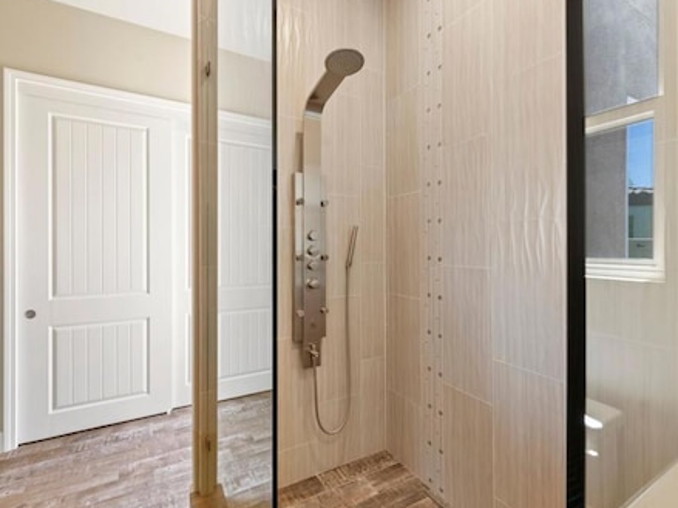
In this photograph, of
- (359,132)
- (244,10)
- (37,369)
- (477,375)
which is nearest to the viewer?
(244,10)

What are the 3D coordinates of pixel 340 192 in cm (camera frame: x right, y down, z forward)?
(1, -33, 192)

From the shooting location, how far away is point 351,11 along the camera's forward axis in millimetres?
1923

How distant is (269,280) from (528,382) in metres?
1.06

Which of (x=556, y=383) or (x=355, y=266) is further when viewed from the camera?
(x=355, y=266)

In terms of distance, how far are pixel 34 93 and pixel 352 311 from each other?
2.36 meters

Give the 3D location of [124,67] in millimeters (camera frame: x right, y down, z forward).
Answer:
(-1491, -1310, 2561)

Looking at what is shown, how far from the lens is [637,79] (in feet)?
1.69

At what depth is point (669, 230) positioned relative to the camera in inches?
25.7

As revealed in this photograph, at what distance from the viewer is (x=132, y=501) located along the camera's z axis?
5.98 ft

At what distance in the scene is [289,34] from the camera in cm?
177

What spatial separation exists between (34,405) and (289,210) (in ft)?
6.77

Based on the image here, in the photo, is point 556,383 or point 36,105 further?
point 36,105

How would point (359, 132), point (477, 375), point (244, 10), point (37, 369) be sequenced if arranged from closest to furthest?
point (244, 10) → point (477, 375) → point (359, 132) → point (37, 369)

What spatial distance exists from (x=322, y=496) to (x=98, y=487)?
1.13 meters

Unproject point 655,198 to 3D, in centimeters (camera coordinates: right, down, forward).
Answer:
(49, -9, 57)

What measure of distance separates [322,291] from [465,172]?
0.86m

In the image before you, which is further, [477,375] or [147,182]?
[147,182]

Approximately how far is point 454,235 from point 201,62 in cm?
139

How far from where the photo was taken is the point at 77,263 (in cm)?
249

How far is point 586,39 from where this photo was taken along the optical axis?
0.40m

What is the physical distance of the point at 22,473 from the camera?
81.3 inches

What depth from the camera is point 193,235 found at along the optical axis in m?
1.73
